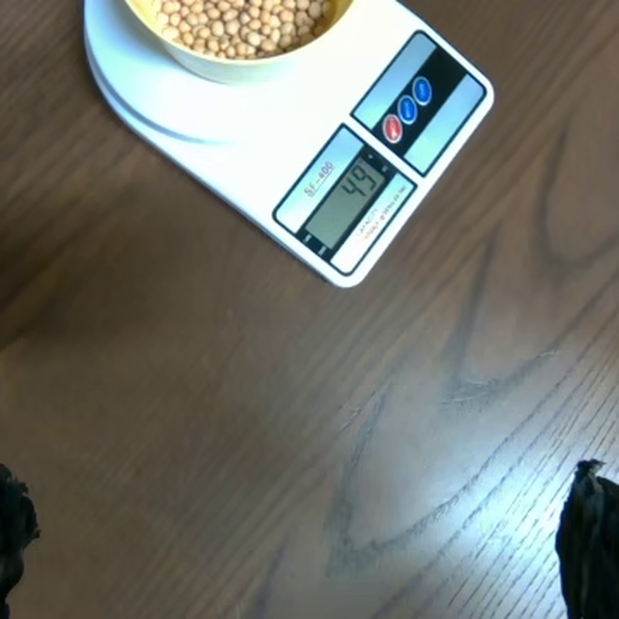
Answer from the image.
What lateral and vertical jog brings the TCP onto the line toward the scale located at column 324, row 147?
0.5 inches right, 0.7 inches up

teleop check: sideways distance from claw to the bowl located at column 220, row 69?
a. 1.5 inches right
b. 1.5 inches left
b

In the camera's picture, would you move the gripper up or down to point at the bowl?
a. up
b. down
a

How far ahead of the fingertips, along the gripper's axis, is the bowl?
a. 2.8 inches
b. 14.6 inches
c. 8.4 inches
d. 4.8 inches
c

